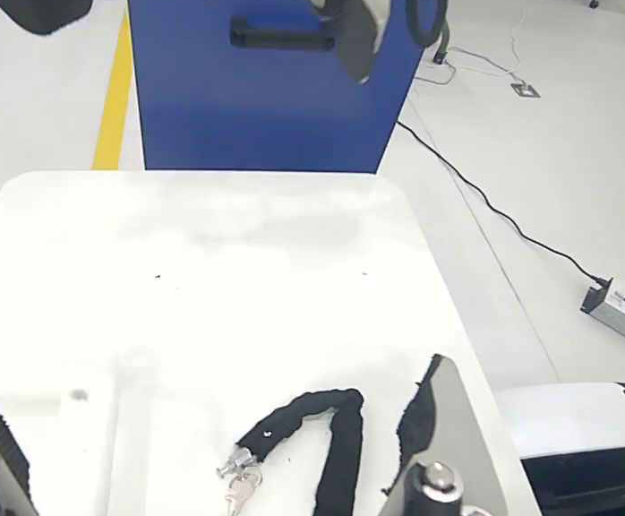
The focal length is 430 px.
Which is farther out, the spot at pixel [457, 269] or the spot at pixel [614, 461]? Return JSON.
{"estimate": "spot at pixel [457, 269]"}
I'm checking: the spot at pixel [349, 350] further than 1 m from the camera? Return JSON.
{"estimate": false}
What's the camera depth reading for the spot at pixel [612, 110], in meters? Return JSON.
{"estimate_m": 2.61}
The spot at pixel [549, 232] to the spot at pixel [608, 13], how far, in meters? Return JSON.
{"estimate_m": 2.78}
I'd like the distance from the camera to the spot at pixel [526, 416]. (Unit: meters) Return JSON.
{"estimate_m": 0.79}
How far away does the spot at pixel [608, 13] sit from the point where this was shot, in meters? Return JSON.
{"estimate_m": 3.70}
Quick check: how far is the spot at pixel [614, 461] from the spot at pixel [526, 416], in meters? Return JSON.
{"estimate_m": 0.14}
